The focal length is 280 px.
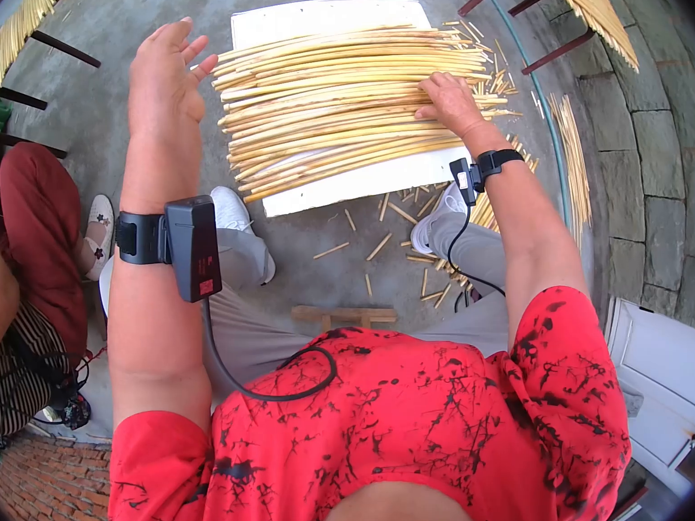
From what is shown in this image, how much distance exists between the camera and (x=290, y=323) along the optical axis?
2.324ft

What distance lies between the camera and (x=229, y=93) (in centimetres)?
36.2

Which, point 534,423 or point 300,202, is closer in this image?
point 534,423

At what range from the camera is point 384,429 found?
7.39 inches

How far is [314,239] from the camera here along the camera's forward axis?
2.284 feet

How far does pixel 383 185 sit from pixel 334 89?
18.5 cm

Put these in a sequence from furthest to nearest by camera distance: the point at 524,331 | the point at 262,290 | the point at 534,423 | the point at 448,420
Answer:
1. the point at 262,290
2. the point at 524,331
3. the point at 448,420
4. the point at 534,423

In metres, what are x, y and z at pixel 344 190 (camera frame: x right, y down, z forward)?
(-0.004, -0.116, 0.451)

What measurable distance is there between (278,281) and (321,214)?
0.203m

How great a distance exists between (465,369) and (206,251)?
0.227 m

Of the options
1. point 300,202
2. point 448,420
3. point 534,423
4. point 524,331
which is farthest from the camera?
point 300,202

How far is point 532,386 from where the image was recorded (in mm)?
165

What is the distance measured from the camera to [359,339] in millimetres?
367

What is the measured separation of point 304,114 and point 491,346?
0.476 metres

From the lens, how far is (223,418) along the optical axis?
0.187m

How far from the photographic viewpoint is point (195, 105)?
0.158 meters

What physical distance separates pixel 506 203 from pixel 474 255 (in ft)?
0.804

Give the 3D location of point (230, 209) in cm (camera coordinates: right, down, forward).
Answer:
(-27.3, -11.8, 59.7)

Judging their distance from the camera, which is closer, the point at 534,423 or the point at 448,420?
the point at 534,423

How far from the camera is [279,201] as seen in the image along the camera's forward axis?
0.440 m

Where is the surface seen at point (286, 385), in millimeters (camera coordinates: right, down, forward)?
(-51, 105, 211)

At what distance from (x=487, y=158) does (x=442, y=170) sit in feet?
0.532
